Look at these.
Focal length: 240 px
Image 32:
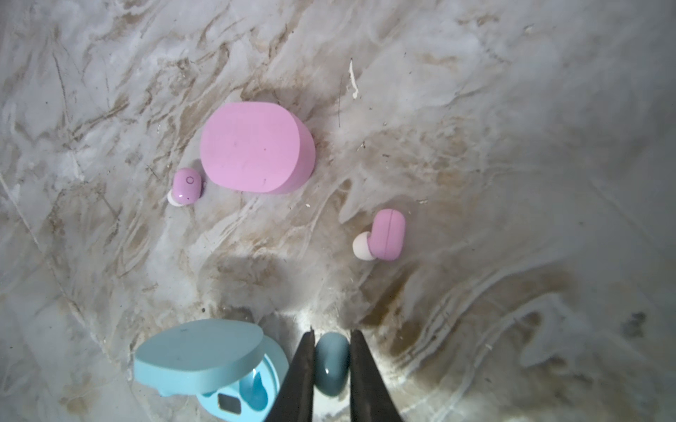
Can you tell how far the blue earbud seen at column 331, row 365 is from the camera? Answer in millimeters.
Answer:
It's roughly 84 mm from the lens.
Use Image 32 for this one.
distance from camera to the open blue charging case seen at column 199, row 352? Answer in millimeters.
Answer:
Roughly 101 mm from the viewpoint.
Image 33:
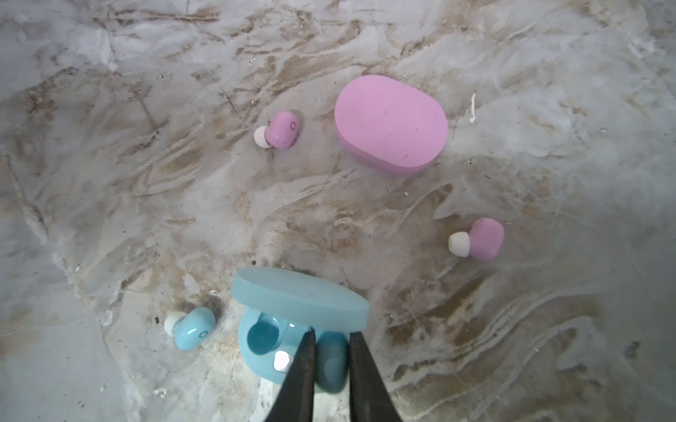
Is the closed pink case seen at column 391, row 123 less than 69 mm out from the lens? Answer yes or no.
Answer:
no
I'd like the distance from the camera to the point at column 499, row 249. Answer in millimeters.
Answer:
About 121 mm.
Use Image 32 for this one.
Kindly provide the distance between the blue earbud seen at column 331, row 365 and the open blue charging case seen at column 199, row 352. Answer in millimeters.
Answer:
Close to 59 mm.
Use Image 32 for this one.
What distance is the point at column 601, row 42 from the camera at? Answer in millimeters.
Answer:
Around 88 mm.
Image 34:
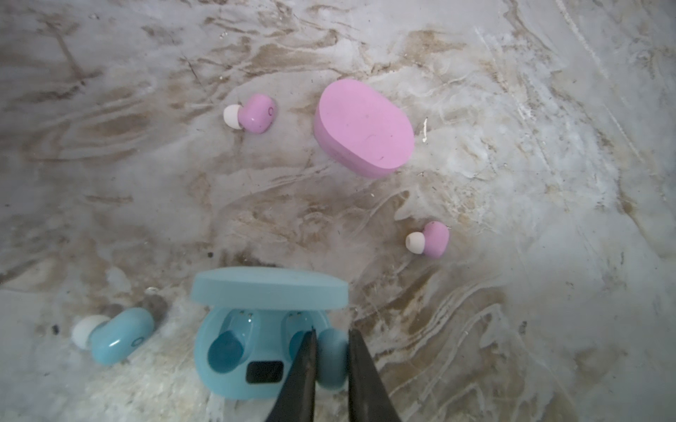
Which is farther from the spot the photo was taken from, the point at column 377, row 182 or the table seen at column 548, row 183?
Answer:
Probably the table seen at column 548, row 183.
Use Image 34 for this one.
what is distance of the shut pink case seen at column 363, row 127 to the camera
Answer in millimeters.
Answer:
Roughly 127 mm.
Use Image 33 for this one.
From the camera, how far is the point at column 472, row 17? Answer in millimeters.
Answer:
The camera is 153 mm from the point at column 472, row 17.
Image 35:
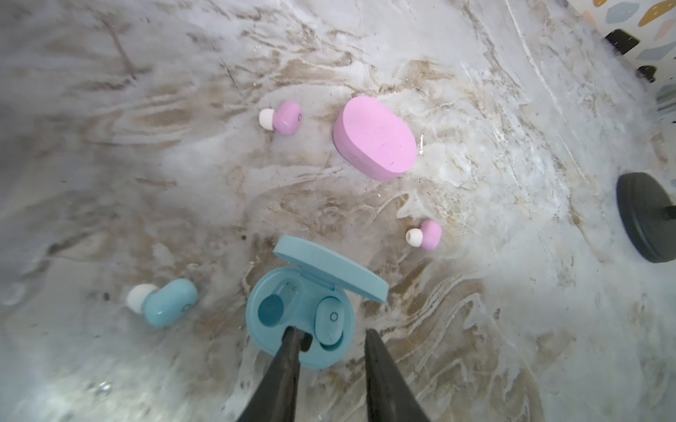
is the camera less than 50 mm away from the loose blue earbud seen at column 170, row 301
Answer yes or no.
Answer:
no
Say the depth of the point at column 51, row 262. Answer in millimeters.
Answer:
Depth: 106 mm.
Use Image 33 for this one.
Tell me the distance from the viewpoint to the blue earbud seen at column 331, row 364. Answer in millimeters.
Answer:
The blue earbud seen at column 331, row 364 sits about 83 mm away.
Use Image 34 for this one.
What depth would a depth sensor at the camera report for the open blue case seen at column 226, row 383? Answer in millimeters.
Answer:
It's roughly 97 mm from the lens.
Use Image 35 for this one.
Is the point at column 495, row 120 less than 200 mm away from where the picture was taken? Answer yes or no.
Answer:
no
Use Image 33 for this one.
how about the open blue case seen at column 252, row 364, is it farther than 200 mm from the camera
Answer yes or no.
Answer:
no
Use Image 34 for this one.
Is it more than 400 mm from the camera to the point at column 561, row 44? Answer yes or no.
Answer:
no
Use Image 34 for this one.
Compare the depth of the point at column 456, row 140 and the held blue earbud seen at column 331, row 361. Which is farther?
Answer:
The point at column 456, row 140, by depth.
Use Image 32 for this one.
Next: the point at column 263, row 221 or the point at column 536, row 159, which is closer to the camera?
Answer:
The point at column 536, row 159 is nearer the lens.
